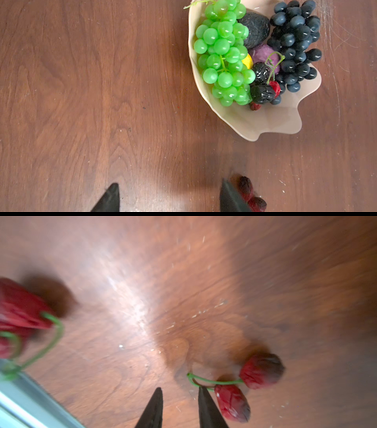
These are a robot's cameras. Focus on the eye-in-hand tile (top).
fingertip move to the avocado at (255, 29) (centimeters): 12.8 right, 3.2 up, 21.6 forward
the purple fruit at (264, 53) left-right relation to gripper: right
the cherry at (275, 86) side relative to gripper (left/right): right
fingertips to the pale pink fruit bowl at (271, 125) (centimeters): 24.2
axial distance tip to the cherry at (275, 86) (centimeters): 17.6
the lemon at (247, 61) along-axis offset from the fingertips (centimeters): 19.0
